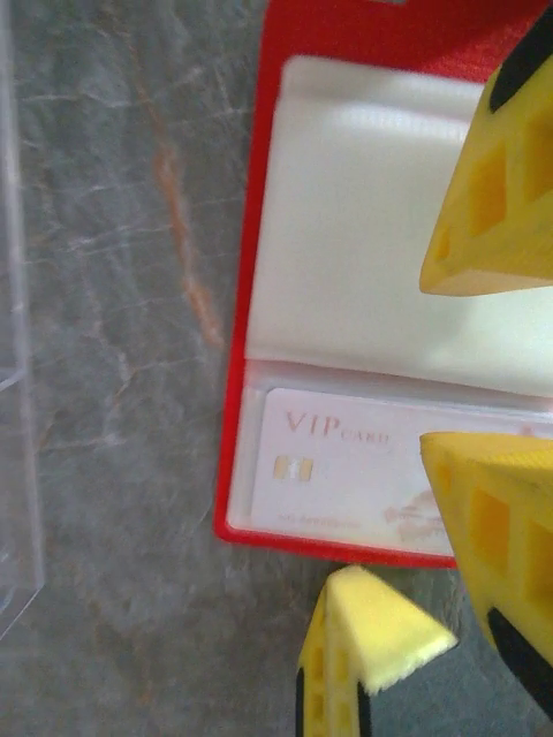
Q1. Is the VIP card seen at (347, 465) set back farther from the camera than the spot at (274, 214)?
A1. Yes

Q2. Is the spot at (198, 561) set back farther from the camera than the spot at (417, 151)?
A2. Yes

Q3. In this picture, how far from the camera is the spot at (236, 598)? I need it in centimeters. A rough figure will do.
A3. Approx. 18 centimeters

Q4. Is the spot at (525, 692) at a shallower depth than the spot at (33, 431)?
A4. No

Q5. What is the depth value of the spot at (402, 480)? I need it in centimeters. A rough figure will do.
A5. Approx. 14 centimeters

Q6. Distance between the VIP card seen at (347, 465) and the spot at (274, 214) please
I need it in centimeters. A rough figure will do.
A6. Approx. 8 centimeters

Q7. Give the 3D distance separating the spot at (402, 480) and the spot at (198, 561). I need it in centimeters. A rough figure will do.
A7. Approx. 8 centimeters

